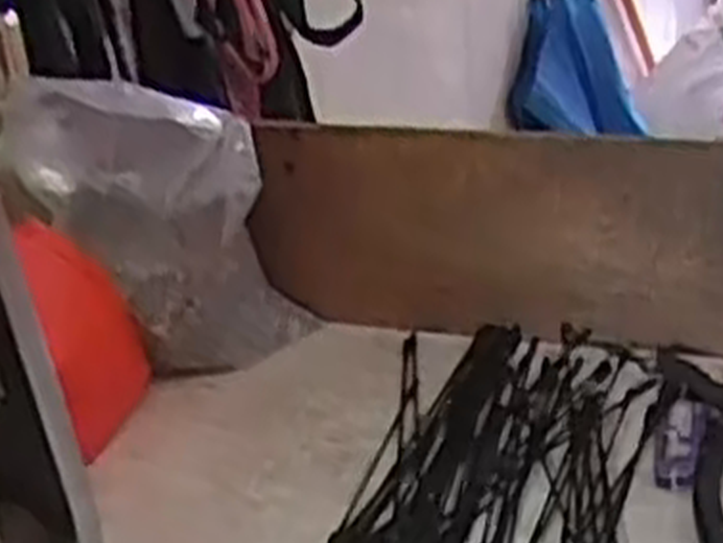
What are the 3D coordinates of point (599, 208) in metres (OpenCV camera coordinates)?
(0.122, -0.033, 0.657)

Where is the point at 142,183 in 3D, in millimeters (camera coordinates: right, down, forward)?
(-105, -43, 666)

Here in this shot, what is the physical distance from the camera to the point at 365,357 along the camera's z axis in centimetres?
69.4

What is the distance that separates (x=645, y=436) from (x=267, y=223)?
0.810 feet

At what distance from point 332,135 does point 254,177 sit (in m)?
0.057

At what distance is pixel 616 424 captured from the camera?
23.43 inches

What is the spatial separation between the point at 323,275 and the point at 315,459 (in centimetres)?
13.9

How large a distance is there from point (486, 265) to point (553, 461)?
145 millimetres

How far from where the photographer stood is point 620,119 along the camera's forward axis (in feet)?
7.267

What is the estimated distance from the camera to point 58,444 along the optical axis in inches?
10.38

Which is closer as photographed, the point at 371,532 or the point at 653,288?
the point at 371,532

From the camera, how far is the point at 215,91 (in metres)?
0.932

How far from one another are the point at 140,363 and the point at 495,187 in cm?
19.8

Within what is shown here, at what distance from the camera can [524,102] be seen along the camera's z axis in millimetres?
1978

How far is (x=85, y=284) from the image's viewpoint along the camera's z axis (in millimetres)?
649

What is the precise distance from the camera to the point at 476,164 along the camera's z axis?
0.660 meters

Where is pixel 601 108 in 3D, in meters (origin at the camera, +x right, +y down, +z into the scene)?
(0.398, -0.273, 2.127)

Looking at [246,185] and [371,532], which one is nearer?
[371,532]

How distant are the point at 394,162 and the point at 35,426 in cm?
42.6

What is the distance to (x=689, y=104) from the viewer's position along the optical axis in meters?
2.571

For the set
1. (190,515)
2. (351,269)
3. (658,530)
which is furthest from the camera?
(351,269)

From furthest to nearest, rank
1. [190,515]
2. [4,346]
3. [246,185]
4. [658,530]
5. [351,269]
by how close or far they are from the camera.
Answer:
[351,269] > [246,185] > [190,515] > [658,530] > [4,346]
